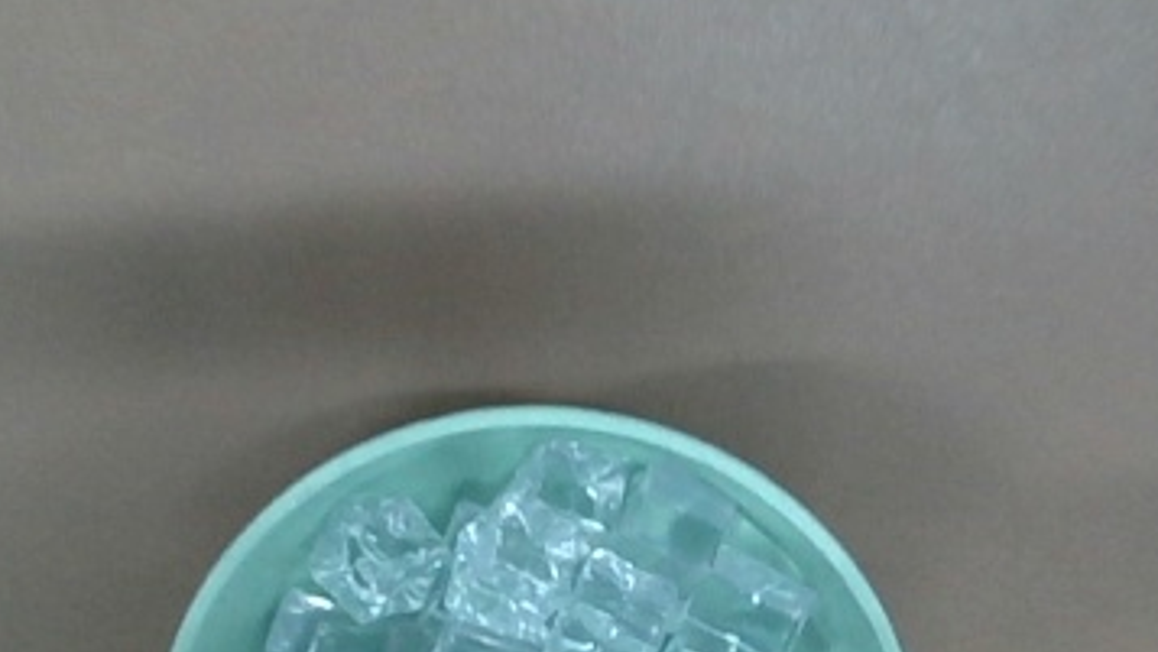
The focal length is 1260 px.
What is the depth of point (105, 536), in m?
0.27
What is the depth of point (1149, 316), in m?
0.26
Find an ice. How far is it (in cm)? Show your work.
Pixel: (381, 556)
Opposite edges: (337, 601), (424, 514)
Size in pixels = sqrt((424 - 337)^2 + (601 - 514)^2) = 123 px
Real size: about 2.4 cm
Distance from the camera = focal length * real size / size in pixels = 1260 * 2.4 / 123 = 24.6 cm
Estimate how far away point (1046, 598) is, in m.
0.27
